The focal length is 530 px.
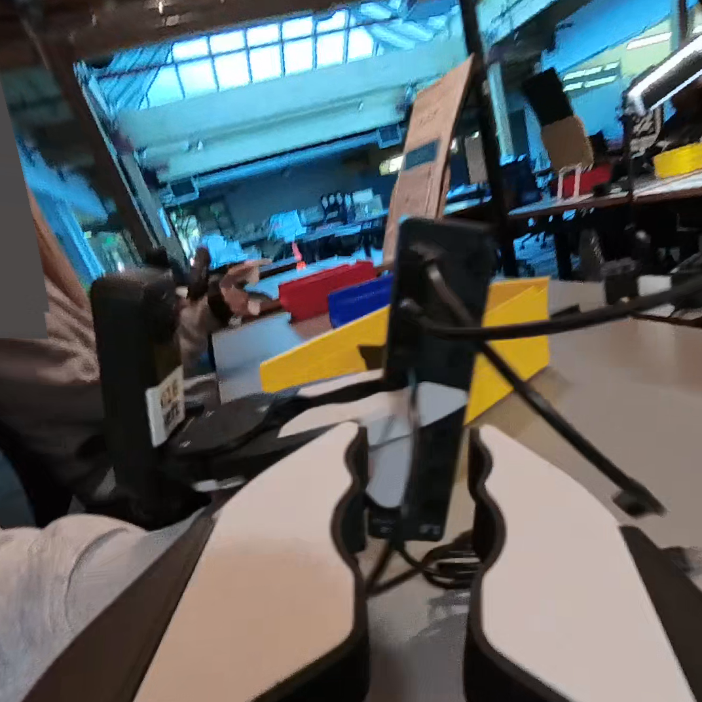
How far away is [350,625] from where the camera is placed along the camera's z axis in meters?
0.069

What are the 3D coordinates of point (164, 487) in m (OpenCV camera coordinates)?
(-0.095, 0.075, 0.279)

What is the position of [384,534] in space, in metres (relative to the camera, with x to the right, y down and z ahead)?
(0.019, 0.103, 0.274)

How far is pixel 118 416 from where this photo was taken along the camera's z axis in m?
0.267

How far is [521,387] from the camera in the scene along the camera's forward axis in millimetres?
224

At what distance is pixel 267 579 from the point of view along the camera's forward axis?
7.9 cm

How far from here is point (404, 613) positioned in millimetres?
303

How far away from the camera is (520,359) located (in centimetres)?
59.1

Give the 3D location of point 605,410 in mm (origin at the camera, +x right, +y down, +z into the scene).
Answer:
(247, 62, 481)

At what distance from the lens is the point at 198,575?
0.081 meters

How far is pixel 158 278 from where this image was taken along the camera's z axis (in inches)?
10.64

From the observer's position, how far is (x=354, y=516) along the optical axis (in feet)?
0.327
